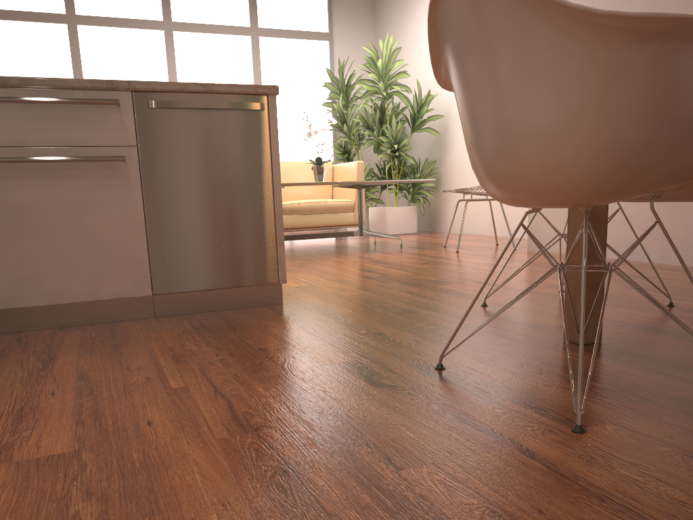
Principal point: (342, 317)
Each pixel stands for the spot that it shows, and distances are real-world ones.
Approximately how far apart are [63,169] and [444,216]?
5.14 metres

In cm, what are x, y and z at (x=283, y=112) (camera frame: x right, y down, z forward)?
(-74, -260, 756)

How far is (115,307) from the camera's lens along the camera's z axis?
2.34 meters

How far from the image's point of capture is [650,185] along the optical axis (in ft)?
3.84

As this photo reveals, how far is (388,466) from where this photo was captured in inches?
39.8

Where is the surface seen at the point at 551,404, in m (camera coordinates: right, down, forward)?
(0.44, 0.18, 1.27)

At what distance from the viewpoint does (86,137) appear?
86.1 inches

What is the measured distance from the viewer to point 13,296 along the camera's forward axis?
85.9 inches

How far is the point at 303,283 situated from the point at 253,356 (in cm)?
149

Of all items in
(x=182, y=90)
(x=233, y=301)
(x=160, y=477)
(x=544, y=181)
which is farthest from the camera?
(x=233, y=301)

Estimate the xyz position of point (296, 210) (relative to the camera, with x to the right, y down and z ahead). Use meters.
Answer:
(-0.45, -1.06, 5.91)

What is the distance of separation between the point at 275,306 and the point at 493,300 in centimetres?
92

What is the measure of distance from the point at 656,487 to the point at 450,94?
6157 mm

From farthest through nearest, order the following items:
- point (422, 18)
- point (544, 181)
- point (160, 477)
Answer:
point (422, 18)
point (544, 181)
point (160, 477)

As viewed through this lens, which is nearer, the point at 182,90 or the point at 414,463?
the point at 414,463

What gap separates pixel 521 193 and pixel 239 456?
0.77 meters

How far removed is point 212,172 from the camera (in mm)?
2371

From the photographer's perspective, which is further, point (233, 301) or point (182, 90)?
point (233, 301)

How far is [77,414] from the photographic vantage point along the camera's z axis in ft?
4.33

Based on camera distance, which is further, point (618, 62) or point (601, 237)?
point (601, 237)

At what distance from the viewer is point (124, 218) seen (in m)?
2.28

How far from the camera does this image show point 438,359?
5.41 ft

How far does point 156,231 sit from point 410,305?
41.4 inches
